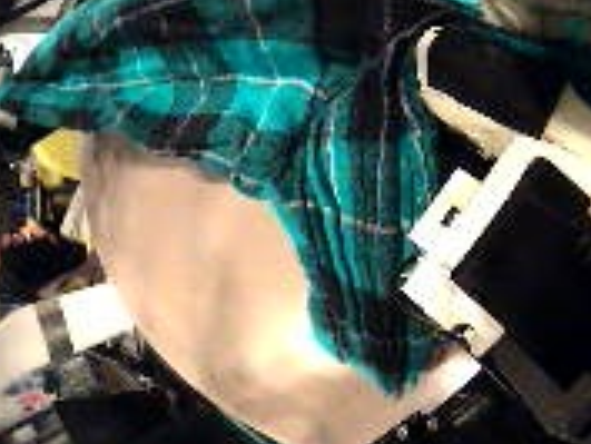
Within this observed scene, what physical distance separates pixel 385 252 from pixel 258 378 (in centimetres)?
13.9

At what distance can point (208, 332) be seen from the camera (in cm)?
17.5

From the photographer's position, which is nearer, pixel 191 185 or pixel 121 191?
pixel 191 185

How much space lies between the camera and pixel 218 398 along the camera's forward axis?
7.08 inches

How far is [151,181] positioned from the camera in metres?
0.204

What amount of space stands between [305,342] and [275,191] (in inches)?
3.38

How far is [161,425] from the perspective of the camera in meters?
0.246

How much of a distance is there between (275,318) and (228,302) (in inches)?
1.53

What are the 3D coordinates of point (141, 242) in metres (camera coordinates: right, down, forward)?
(-0.145, 0.013, 0.221)

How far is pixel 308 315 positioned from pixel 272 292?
2.6 centimetres

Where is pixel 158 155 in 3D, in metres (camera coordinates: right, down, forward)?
(-0.111, -0.058, 0.197)

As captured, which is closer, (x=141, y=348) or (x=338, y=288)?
(x=338, y=288)

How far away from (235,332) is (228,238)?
0.063 meters

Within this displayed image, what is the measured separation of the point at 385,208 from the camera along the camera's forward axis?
0.066 metres

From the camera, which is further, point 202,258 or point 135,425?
point 135,425

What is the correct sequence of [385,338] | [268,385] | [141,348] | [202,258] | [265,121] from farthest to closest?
1. [141,348]
2. [202,258]
3. [268,385]
4. [265,121]
5. [385,338]

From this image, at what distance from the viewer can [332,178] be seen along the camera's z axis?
7.6 centimetres

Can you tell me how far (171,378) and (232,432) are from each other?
0.140 meters

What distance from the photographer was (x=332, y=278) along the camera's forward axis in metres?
0.080

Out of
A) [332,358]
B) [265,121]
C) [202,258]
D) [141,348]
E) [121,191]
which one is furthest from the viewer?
[141,348]

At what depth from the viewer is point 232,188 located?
152 millimetres

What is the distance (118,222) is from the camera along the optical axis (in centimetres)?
25.1

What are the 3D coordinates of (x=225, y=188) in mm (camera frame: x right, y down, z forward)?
(-43, -21, 156)
